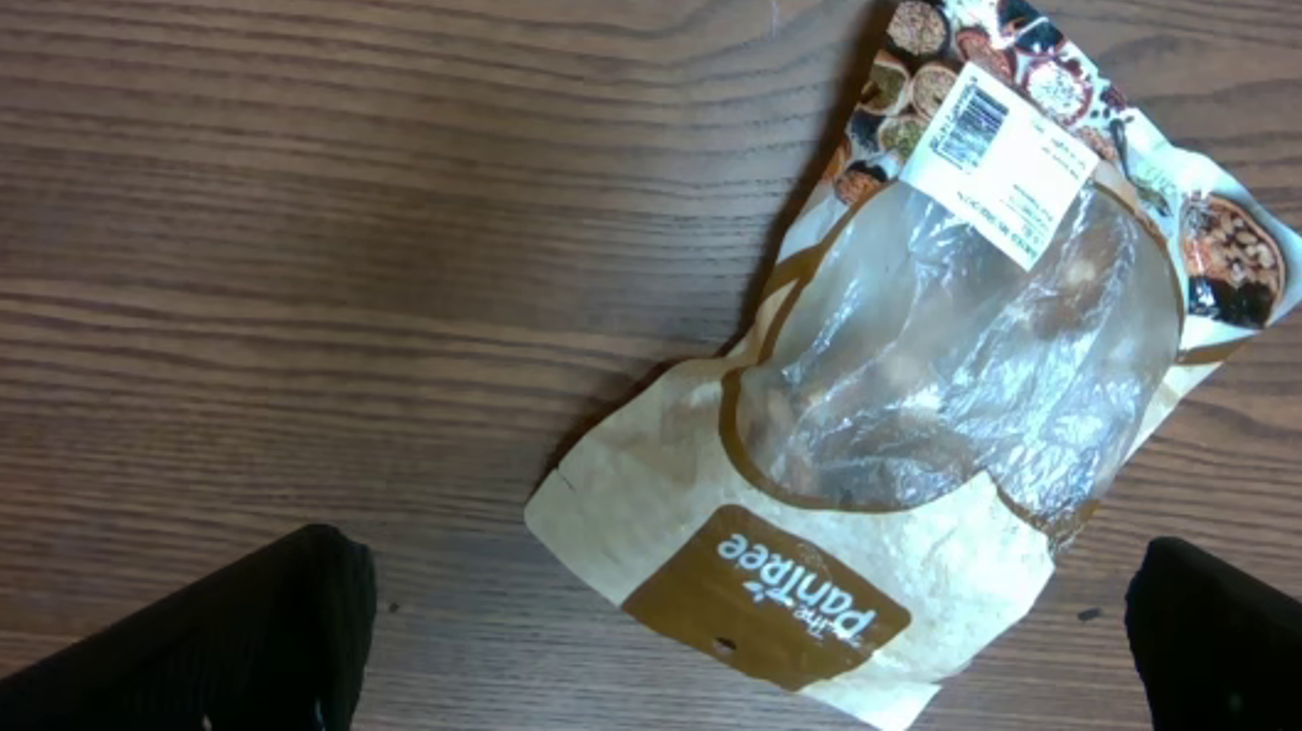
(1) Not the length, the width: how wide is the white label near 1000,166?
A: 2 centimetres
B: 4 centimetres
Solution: B
